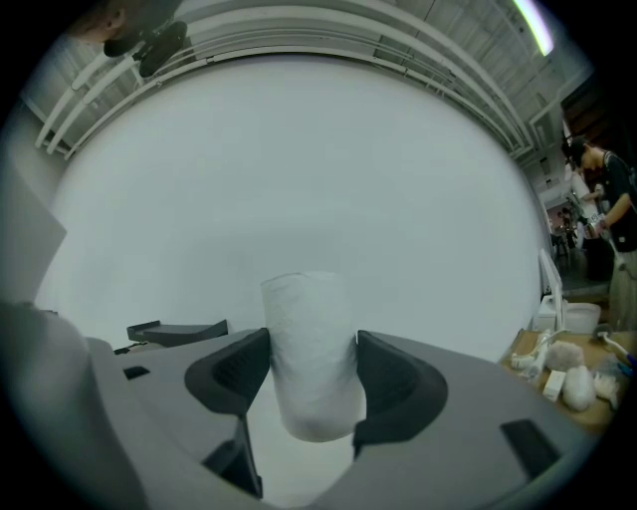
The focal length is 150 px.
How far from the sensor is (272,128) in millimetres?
318

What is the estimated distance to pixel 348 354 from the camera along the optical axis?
0.087 meters

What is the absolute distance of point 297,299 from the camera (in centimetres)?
8.8

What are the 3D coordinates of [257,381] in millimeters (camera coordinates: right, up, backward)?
(-36, -75, -71)

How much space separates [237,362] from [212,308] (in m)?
0.245

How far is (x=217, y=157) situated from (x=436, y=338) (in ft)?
2.308

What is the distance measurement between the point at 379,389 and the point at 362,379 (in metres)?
0.019

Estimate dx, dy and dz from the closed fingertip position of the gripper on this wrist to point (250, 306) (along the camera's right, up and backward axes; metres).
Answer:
(-0.115, -0.037, -0.143)

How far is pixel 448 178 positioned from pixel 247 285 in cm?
68.9

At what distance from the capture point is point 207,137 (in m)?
0.290

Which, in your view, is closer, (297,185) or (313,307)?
(313,307)

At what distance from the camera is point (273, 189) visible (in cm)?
28.8

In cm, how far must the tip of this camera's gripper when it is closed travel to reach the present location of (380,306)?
23.1

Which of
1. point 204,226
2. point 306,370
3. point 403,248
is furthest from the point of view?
point 403,248

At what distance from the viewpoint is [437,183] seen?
14.97 inches

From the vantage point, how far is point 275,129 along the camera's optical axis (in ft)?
1.043

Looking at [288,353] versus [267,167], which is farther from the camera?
[267,167]

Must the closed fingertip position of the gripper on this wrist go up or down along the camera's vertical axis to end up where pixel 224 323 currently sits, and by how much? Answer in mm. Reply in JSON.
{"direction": "down", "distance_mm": 69}

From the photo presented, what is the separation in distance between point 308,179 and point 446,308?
473mm

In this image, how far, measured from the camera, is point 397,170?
355 millimetres

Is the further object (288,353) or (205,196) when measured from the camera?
(205,196)

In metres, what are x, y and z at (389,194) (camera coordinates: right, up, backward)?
(0.175, 0.150, -0.334)

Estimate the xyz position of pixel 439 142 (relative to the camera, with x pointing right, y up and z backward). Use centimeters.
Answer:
(50.8, 47.5, -43.9)

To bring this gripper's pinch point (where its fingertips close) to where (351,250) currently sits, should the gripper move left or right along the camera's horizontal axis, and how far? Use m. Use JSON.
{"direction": "right", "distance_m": 0.073}

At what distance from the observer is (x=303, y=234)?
0.283 meters

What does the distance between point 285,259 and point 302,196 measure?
133 millimetres

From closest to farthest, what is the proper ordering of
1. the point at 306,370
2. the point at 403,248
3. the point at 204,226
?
the point at 306,370, the point at 204,226, the point at 403,248
